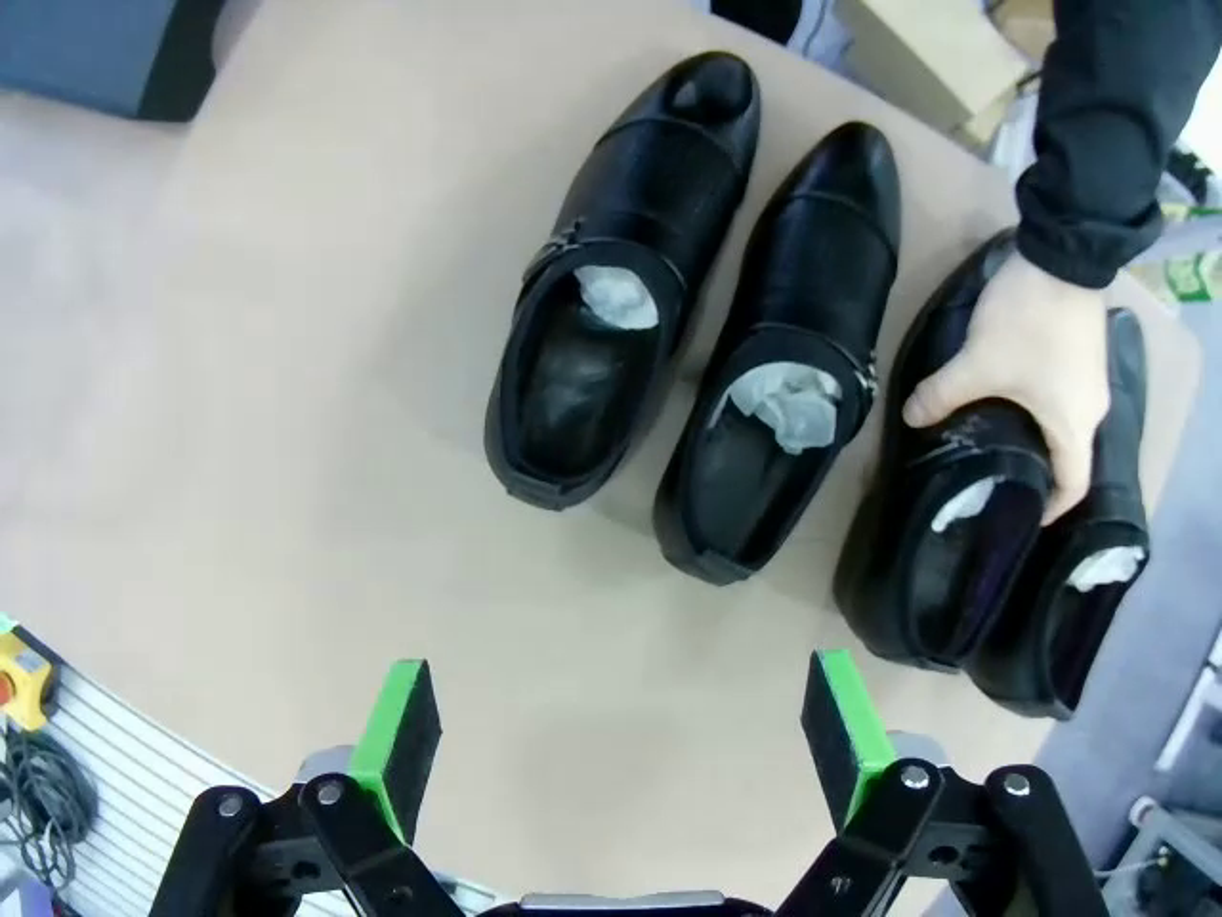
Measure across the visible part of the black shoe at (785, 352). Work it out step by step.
Actual size ~ 7.9 cm
Opposite edges: (723, 329), (876, 385)
Apparent size = sqrt((876 - 723)**2 + (385 - 329)**2) = 163 px
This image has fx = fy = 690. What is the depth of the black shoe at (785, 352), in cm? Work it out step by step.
Depth = focal length * actual size / apparent size = 690 * 7.9 / 163 = 33.4 cm
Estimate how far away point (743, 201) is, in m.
0.380
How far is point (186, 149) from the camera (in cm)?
36.4
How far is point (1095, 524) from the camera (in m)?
0.326
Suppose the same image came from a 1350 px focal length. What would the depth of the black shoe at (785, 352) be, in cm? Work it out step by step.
Depth = focal length * actual size / apparent size = 1350 * 7.9 / 163 = 65.4 cm
